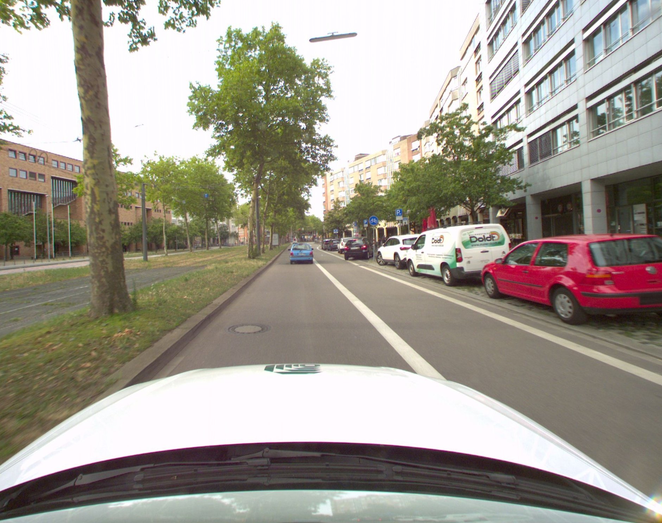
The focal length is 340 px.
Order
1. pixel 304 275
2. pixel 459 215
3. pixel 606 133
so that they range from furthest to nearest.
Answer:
1. pixel 459 215
2. pixel 606 133
3. pixel 304 275

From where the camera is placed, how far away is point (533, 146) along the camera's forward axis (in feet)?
76.8

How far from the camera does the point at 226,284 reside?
10.3 m

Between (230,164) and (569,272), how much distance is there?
23623 mm

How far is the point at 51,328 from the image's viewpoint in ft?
16.1

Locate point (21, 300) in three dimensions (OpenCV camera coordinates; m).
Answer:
(-9.85, 1.27, 9.73)

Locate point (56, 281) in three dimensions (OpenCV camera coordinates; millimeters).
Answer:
(-13632, 1011, 15316)

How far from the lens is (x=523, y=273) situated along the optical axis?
294 inches

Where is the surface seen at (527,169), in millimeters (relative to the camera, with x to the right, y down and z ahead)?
(12694, -6054, 24031)

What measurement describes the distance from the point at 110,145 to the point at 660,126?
17846 mm

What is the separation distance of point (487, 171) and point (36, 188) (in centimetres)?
7420

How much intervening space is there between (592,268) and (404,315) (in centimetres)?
295

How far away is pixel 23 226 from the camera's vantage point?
4279cm

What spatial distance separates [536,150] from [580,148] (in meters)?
5.16

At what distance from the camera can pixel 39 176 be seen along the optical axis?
5753 centimetres

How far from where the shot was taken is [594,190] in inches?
697

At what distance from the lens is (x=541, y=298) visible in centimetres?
703

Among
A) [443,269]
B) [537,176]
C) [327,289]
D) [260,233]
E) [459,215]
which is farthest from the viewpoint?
[459,215]

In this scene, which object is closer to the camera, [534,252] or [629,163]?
[534,252]

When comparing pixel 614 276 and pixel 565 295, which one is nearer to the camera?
pixel 614 276

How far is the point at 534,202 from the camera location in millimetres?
23645

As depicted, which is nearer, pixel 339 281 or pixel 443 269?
pixel 443 269

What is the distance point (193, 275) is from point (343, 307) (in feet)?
30.5
